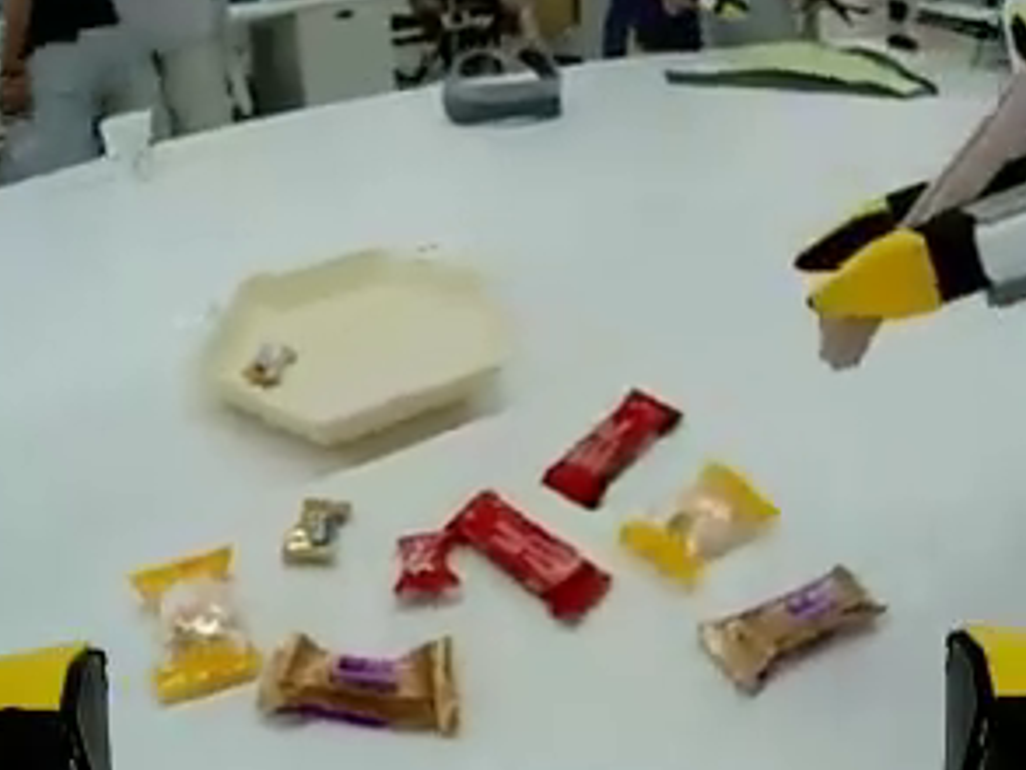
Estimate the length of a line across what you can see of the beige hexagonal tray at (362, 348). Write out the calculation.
Actual size ≈ 20.3 cm
Edge pixels: (208, 384), (502, 316)
Size in the image = sqrt((502 - 208)^2 + (384 - 316)^2) = 302 px
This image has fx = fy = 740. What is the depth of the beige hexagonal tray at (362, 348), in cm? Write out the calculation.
Distance = focal length * actual size / size in the image = 740 * 20.3 / 302 = 49.7 cm
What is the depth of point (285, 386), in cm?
47.2
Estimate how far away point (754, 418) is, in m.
0.441
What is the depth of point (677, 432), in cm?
43.5
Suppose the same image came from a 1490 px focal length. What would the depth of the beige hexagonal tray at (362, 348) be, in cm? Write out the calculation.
Distance = focal length * actual size / size in the image = 1490 * 20.3 / 302 = 100.2 cm
